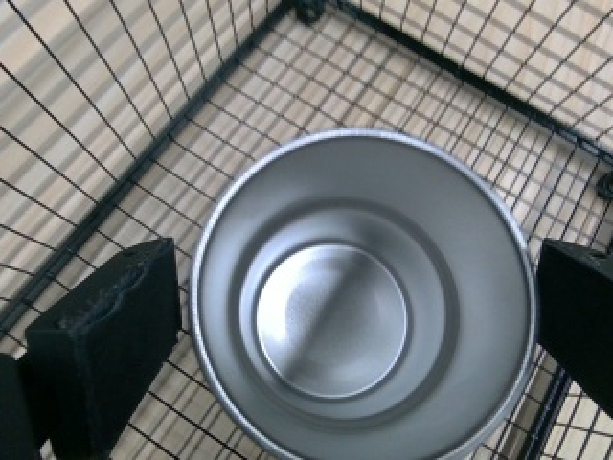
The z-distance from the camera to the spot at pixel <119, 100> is 6.6 in.
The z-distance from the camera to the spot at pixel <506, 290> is 3.5 in.
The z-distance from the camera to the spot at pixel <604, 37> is 9.3 in.
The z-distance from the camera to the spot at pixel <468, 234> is 3.9 in.
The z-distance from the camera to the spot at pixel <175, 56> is 7.1 in.
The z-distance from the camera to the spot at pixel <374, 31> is 8.9 in.
